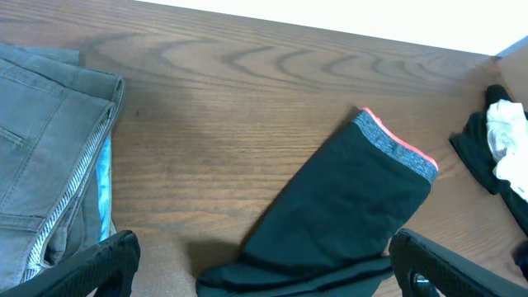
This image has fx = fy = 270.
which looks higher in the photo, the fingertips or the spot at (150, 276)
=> The fingertips.
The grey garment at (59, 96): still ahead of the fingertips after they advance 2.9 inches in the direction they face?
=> Yep.
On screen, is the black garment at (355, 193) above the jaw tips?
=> Yep.
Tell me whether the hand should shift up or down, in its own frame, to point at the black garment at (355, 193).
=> down
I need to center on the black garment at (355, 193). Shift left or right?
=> right
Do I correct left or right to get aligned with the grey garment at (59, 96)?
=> left
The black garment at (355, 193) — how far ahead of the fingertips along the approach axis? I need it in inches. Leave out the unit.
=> 11.3
